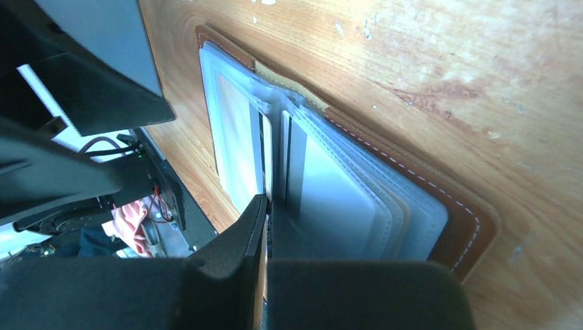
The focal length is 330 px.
Is the spot at x=279, y=75 or is the spot at x=362, y=297 the farther one from the camera? Answer: spot at x=279, y=75
What distance separates the spot at x=143, y=190 from the camera, in inches? Just the number. Answer: 16.3
Give the depth of the spot at x=32, y=325 relative to the camera. [inches] Just the number. Answer: 1.1
In this image, which is closer: the spot at x=21, y=136 or the spot at x=155, y=199? Answer: spot at x=21, y=136
Checking: how far is the spot at x=143, y=234 from my camera right now, in inches? Just the number. Answer: 29.2
I'd like to know the distance between the spot at x=21, y=136 and the spot at x=362, y=297. [inches] Just the number. Answer: 6.2
